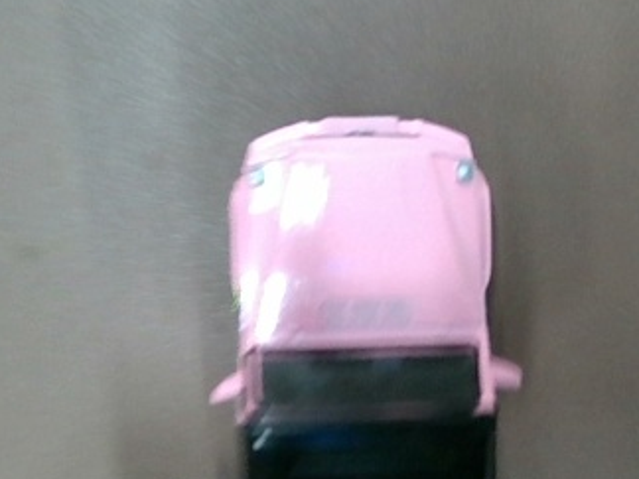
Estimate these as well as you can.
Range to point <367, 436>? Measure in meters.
I'd estimate 0.129 meters.
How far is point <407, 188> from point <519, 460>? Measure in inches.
I'd say 3.0 inches.
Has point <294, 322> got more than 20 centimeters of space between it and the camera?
No.
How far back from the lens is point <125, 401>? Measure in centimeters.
Approximately 17.5 centimeters.
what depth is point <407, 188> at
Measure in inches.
5.3 inches.
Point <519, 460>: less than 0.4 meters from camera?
Yes.
